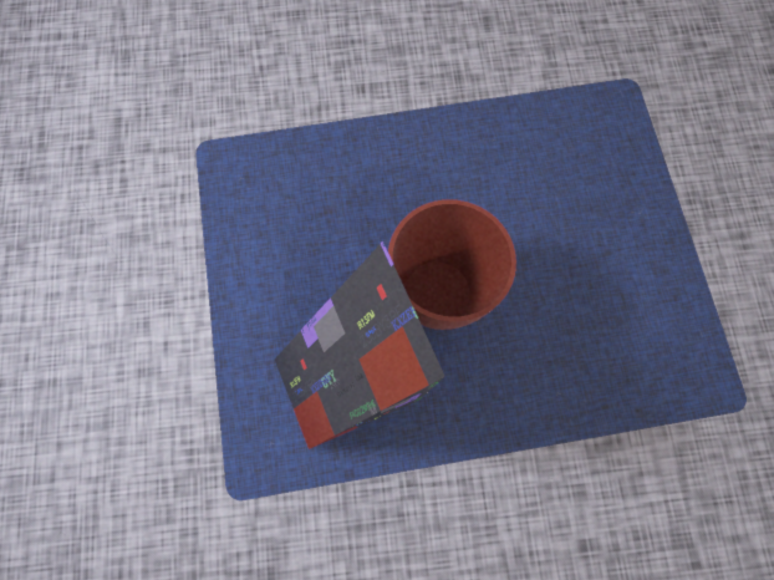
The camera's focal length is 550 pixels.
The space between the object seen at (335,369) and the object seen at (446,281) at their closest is 0.8 centimeters.
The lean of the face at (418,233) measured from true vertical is 7 deg.
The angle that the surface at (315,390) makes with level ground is 62 deg.
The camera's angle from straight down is 15 deg.
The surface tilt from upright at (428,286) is 90 deg.
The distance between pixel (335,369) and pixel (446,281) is 15.0 centimeters.
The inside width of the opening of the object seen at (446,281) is 8.5 centimeters.
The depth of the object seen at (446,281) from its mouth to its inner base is 9.4 centimeters.
